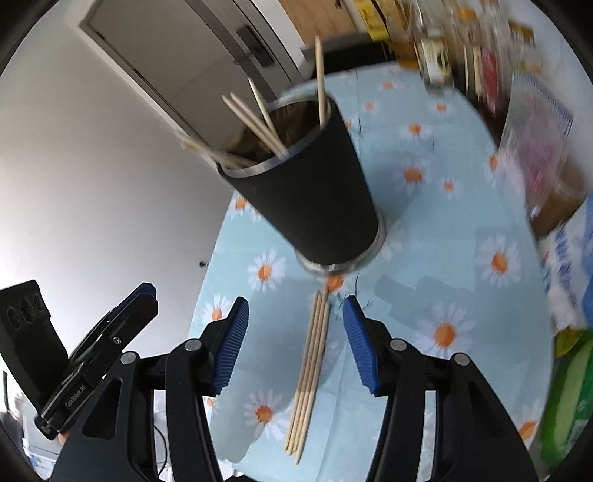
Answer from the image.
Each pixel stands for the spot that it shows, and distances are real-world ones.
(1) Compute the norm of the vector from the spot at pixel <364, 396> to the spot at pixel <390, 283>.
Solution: roughly 121 mm
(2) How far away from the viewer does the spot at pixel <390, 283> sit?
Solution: roughly 223 mm
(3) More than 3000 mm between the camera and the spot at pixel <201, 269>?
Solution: no
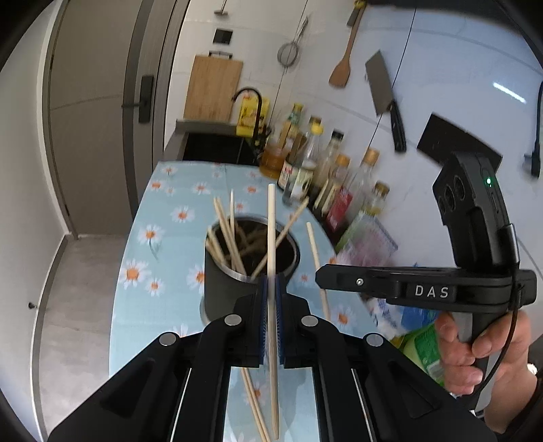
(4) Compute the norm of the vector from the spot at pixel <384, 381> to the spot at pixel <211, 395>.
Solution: roughly 50 mm
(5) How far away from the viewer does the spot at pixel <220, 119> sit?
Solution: roughly 1020 mm
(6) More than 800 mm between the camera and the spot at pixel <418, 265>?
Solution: no
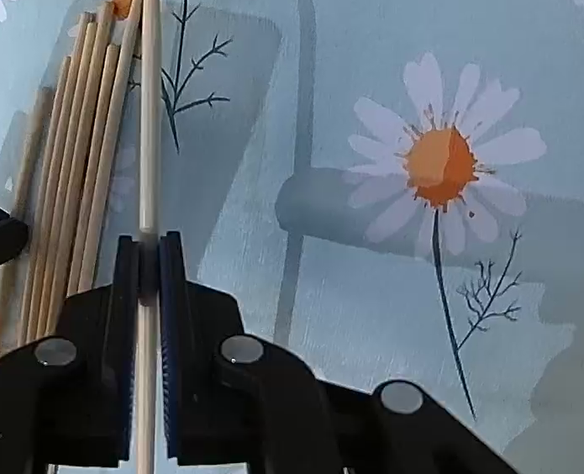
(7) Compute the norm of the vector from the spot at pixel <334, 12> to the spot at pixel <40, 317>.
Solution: roughly 167 mm
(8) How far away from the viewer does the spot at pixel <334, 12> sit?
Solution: roughly 162 mm
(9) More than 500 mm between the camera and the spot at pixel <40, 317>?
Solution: no
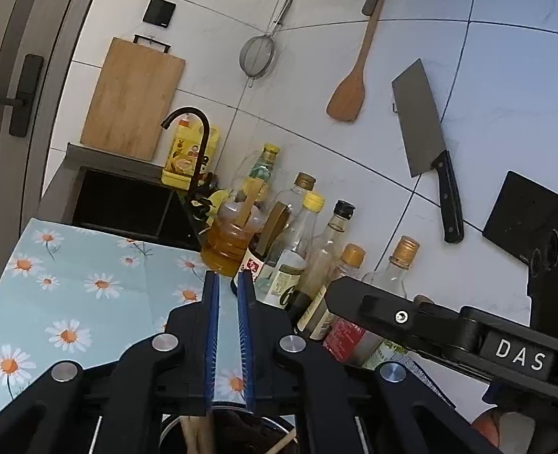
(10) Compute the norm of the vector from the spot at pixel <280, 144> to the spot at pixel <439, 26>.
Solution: roughly 494 mm
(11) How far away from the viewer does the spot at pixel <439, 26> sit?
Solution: roughly 431 mm
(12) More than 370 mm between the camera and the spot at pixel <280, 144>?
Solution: yes
